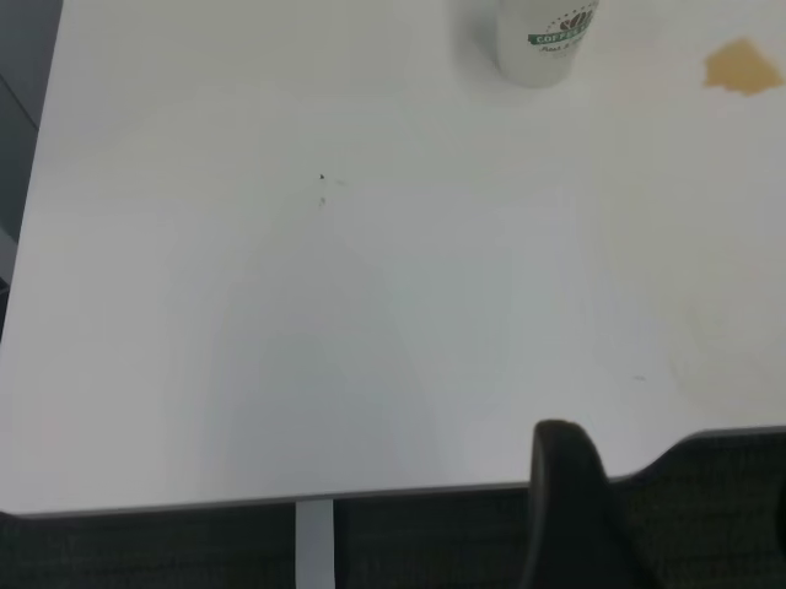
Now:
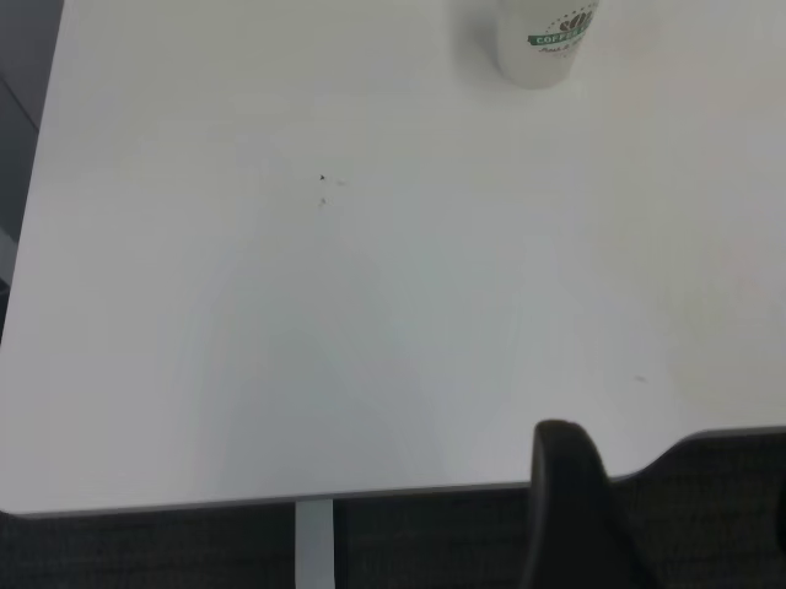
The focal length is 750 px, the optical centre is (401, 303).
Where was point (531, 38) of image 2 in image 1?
[531, 37]
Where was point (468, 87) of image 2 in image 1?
[468, 87]
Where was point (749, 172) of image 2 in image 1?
[750, 171]
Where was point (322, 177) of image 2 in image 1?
[321, 176]
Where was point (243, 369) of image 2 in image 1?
[243, 369]
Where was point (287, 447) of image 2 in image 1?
[287, 447]
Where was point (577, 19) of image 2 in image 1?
[578, 18]
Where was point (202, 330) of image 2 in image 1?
[201, 330]
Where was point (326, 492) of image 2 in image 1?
[326, 493]
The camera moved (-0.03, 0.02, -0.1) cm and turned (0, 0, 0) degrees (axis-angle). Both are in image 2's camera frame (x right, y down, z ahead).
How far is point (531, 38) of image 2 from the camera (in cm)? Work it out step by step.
In image 1: (531, 37)
Lens distortion: small
With the camera's turn undone = (531, 37) rotated by (0, 0, 0) degrees = (531, 37)
Disparity in y = 37 - 38 = -1 px, too small to triangulate
Depth: about 55.3 cm
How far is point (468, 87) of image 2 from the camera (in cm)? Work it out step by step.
In image 1: (468, 87)
Lens distortion: small
With the camera's turn undone = (468, 87) rotated by (0, 0, 0) degrees = (468, 87)
Disparity in x = 468 - 468 = 0 px, too small to triangulate
Depth: about 60.0 cm
